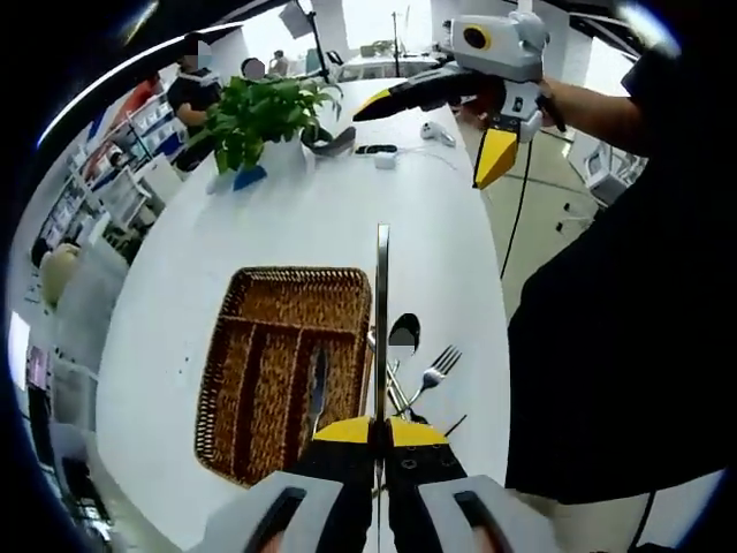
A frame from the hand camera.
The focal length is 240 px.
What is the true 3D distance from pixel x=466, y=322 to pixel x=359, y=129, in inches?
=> about 28.7 inches
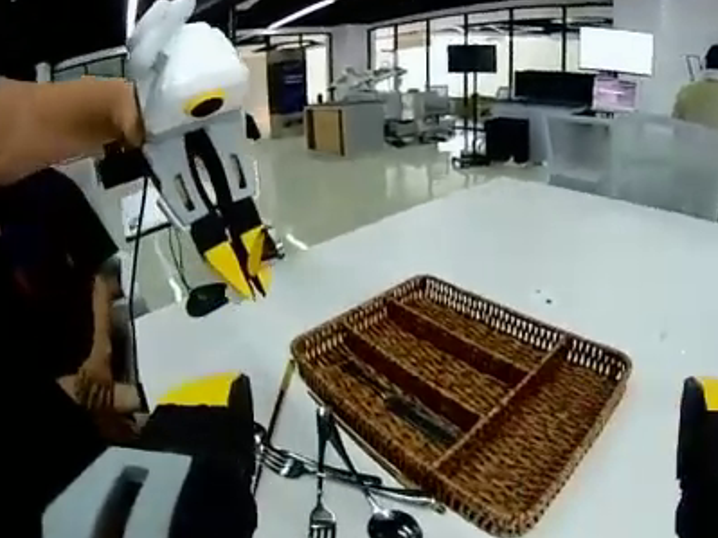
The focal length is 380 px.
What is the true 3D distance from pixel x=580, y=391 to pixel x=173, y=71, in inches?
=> about 19.7 inches
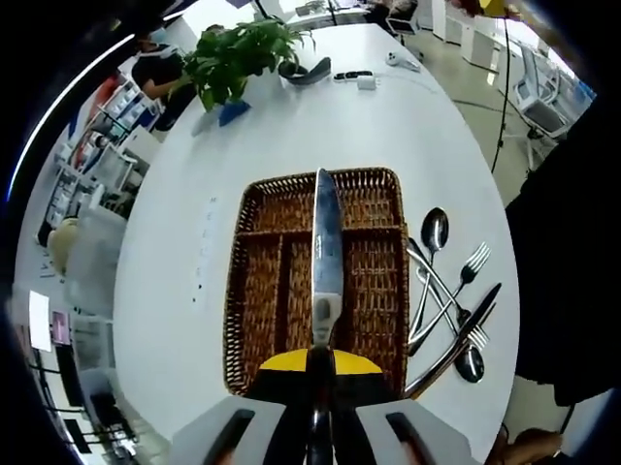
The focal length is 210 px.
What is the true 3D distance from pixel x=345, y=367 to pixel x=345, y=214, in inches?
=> about 10.2 inches
